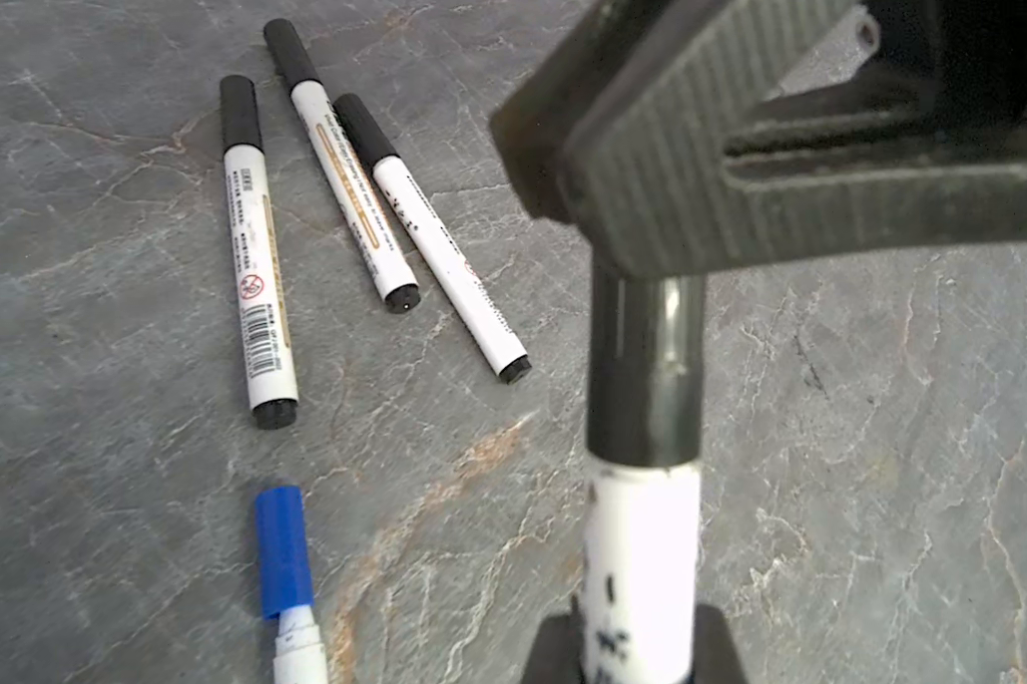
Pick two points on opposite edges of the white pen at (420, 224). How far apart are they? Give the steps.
Physical span: about 13.7 cm
Opposite edges: (339, 98), (520, 377)
Span in pixels = sqrt((520 - 339)^2 + (377 - 98)^2) = 333 px
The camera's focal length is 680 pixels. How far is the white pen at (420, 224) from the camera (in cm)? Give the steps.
Distance from the camera = focal length * physical span / span in pixels = 680 * 13.7 / 333 = 28.0 cm
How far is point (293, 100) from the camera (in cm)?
28.6
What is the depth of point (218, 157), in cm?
26.5
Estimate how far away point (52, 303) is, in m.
0.216
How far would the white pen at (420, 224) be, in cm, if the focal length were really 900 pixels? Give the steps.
Distance from the camera = focal length * physical span / span in pixels = 900 * 13.7 / 333 = 37.0 cm
